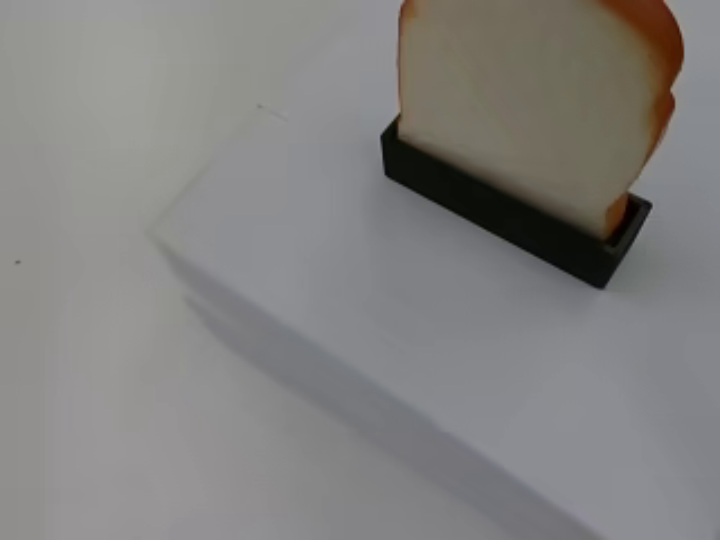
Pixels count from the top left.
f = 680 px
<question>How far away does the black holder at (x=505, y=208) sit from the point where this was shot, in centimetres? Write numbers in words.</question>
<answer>thirty-one centimetres</answer>
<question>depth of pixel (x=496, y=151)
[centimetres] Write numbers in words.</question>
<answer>twenty-nine centimetres</answer>
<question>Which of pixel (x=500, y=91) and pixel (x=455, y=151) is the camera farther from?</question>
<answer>pixel (x=455, y=151)</answer>
